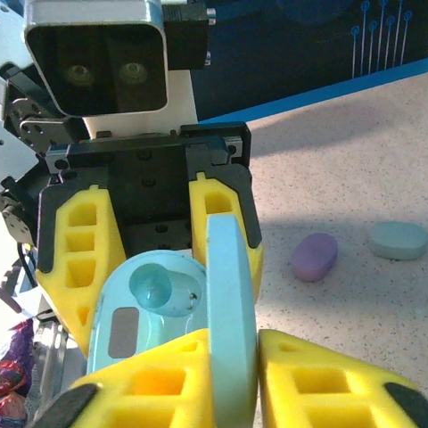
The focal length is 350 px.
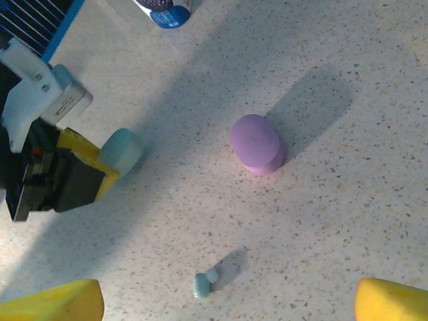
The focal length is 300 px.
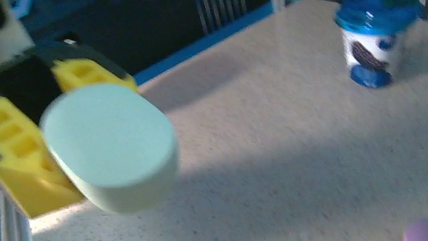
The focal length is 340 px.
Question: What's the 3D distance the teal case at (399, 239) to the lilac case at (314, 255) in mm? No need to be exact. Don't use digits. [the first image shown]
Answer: Ninety-three millimetres.

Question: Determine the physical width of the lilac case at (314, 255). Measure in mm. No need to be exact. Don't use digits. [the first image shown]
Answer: Forty-three millimetres.

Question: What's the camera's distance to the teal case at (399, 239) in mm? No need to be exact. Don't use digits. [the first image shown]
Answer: Three hundred seventy-eight millimetres.

